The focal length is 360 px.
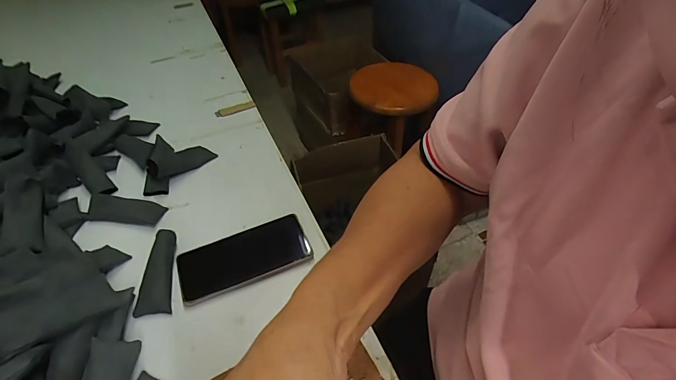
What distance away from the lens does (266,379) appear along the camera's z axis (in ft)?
0.475

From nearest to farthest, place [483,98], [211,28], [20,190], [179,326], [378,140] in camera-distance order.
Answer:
[483,98] → [179,326] → [20,190] → [211,28] → [378,140]

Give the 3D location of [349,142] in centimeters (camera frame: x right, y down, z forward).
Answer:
(3.3, -13.1, 99.6)

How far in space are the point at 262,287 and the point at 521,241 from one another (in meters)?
0.294

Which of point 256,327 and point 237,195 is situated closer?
point 256,327

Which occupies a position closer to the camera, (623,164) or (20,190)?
(623,164)

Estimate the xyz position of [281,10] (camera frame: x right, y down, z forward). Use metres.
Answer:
(-0.235, -0.753, 1.507)

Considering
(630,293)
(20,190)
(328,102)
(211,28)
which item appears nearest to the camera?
(630,293)

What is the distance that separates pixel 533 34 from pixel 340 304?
0.191 m

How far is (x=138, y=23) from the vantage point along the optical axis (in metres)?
1.026

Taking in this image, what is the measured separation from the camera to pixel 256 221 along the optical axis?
492 millimetres

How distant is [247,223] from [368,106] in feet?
2.083

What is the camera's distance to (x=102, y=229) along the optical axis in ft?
1.640

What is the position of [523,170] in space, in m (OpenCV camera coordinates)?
(0.119, -0.013, 0.231)

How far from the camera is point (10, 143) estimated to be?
1.646 ft

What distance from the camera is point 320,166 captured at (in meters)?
1.028

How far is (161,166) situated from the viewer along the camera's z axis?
535mm

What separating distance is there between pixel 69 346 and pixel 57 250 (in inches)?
6.85

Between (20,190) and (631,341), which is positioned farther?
(20,190)

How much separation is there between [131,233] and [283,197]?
21.4 cm

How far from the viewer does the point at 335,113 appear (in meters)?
1.254

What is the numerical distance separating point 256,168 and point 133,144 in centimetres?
21.7

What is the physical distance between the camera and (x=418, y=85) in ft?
3.592
